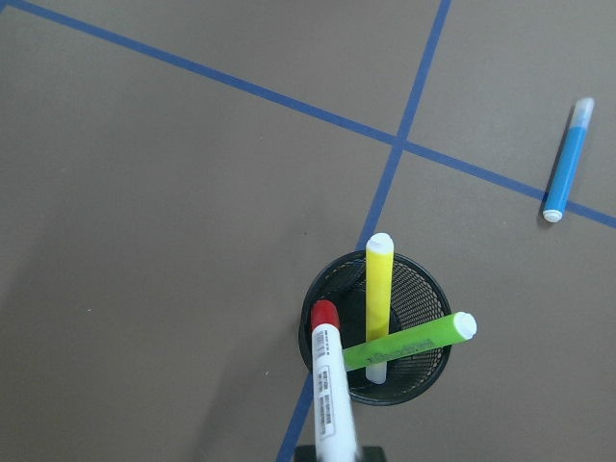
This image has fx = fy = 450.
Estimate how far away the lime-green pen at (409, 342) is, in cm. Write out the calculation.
Actual size ≈ 1.5 cm
Opposite edges: (406, 329), (413, 353)
Size in the image = √((413 − 406)² + (353 − 329)²) = 25 px
Depth = focal length × actual size / size in the image = 450 × 1.5 / 25 = 27.0 cm
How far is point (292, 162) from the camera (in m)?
0.394
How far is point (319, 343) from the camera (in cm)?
21.5
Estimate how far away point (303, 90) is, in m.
0.417
